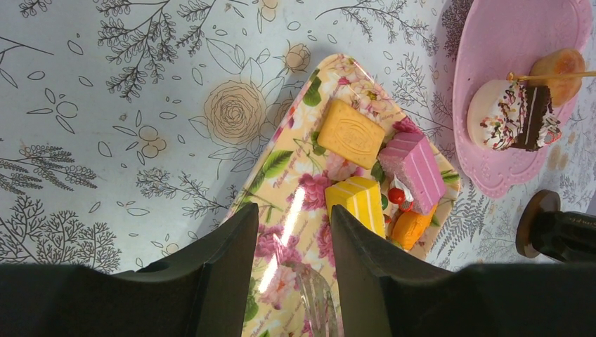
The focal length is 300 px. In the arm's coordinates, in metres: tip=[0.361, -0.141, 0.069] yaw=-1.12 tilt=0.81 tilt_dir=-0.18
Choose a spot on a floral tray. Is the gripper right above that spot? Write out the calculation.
Floral tray: pixel (296, 168)
Where the gripper would land: (249, 181)
Gap right in the picture ≈ 0.036 m
Gap up in the picture ≈ 0.004 m
Picture right, in the arm's axes = (cos(yaw), sin(yaw)) = (cos(-1.12), sin(-1.12)) = (0.436, -0.900)
Picture up, in the arm's axes = (-sin(yaw), cos(yaw)) = (0.900, 0.436)
Move = gap right * picture right + gap up * picture up = 0.036 * (0.436, -0.900) + 0.004 * (0.900, 0.436) = (0.019, -0.031) m
Goal = tip + move = (0.361, -0.141) + (0.019, -0.031) = (0.380, -0.172) m
Distance to move = sqrt(0.019^2 + (-0.031)^2) = 0.036 m
Lined up (within 0.02 m)? 0.036 >= 0.02, so no
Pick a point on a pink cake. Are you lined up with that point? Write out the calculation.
Pink cake: pixel (406, 158)
Where the gripper would land: (249, 181)
Gap right in the picture ≈ 0.117 m
Gap up in the picture ≈ 0.008 m
Picture right, in the arm's axes = (cos(yaw), sin(yaw)) = (cos(-1.12), sin(-1.12)) = (0.436, -0.900)
Picture up, in the arm's axes = (-sin(yaw), cos(yaw)) = (0.900, 0.436)
Move = gap right * picture right + gap up * picture up = 0.117 * (0.436, -0.900) + 0.008 * (0.900, 0.436) = (0.058, -0.102) m
Goal = tip + move = (0.361, -0.141) + (0.058, -0.102) = (0.419, -0.243) m
Distance to move = sqrt(0.058^2 + (-0.102)^2) = 0.117 m
Lined up (within 0.02 m)? 0.117 >= 0.02, so no
